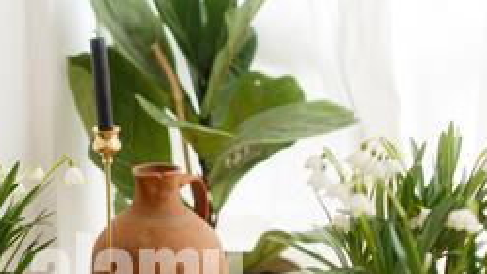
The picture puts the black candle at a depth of 1.6 m.
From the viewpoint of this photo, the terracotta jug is 1.7 m away.
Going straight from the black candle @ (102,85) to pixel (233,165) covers 0.3 m.
